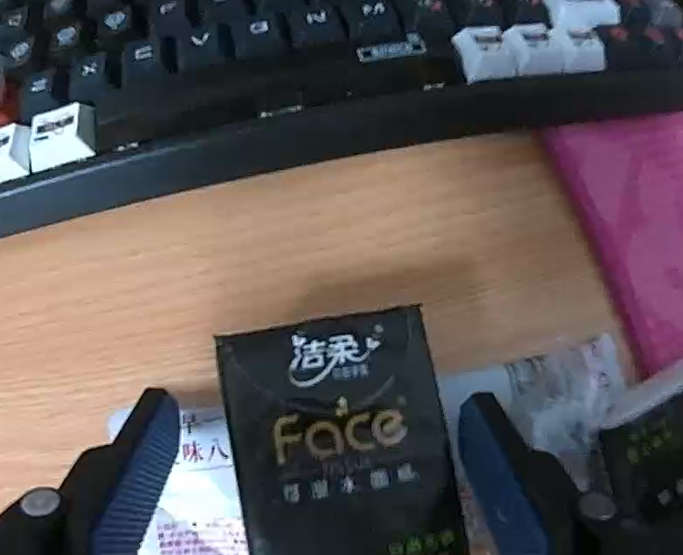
Measured in 3D, the distance from the surface at (x=518, y=64) to the black keyboard seen at (x=305, y=53) is 7.1 cm.
The black keyboard seen at (x=305, y=53) appears at a camera distance of 15.1 cm.
The surface at (x=518, y=64) lies at roughly 15.9 cm from the camera.
From the viewpoint of this photo, the surface at (x=118, y=279) is 15.2 cm away.
The surface at (x=254, y=238) appears at a camera distance of 15.9 cm.
In terms of distance to the camera, between the surface at (x=229, y=306) and the surface at (x=613, y=417) the larger belongs to the surface at (x=229, y=306).
The estimated distance from the surface at (x=613, y=417) to the surface at (x=254, y=238) is 11.4 cm.
